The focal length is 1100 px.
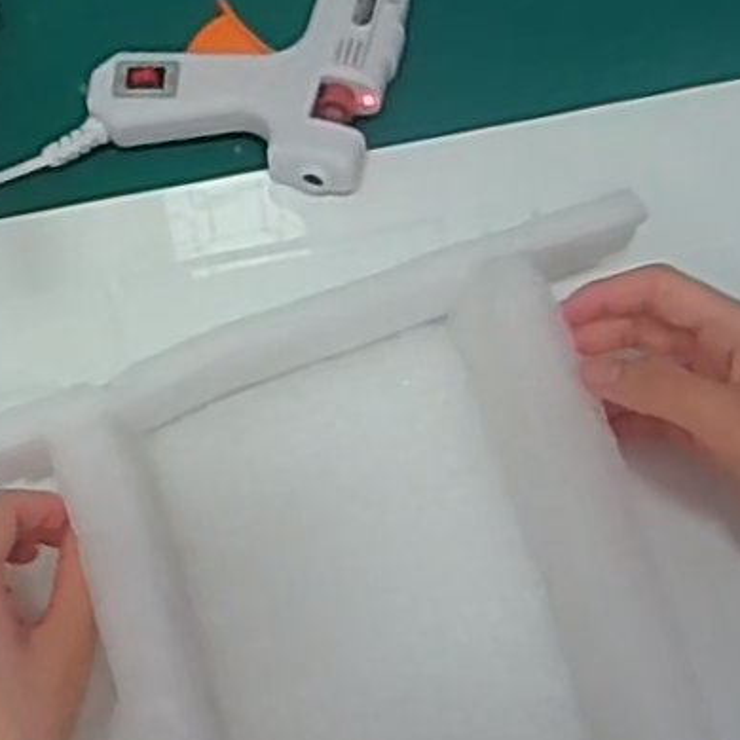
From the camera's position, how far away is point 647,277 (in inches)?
14.99

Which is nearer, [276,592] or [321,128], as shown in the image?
[276,592]

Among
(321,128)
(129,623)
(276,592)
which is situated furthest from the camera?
(321,128)

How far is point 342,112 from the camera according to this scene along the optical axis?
44.5 cm

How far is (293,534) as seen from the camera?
0.376 m

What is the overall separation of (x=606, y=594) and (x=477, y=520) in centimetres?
5.7

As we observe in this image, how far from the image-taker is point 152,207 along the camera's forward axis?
45.0 centimetres

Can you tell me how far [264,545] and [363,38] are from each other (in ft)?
0.670

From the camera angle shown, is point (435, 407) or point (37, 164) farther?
point (37, 164)

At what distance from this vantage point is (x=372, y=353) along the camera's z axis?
407 millimetres

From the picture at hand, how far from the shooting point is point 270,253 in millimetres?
455

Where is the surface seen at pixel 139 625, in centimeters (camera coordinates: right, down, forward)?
(-7.0, 7.8, 32.6)

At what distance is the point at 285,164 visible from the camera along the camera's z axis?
1.434 feet

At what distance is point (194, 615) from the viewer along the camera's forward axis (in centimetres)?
35.7

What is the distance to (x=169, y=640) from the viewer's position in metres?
0.329

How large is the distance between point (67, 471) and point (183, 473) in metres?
0.047

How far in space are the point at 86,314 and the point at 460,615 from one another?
18.7 centimetres

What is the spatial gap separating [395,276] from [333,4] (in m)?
0.129

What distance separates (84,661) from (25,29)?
0.282 metres

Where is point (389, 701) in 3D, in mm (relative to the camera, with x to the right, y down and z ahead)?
(7, 110, 356)

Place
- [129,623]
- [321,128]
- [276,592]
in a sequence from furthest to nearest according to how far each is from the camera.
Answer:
[321,128], [276,592], [129,623]

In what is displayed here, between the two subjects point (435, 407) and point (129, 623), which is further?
point (435, 407)

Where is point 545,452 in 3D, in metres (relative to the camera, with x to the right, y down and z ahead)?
(0.057, 0.027, 0.359)
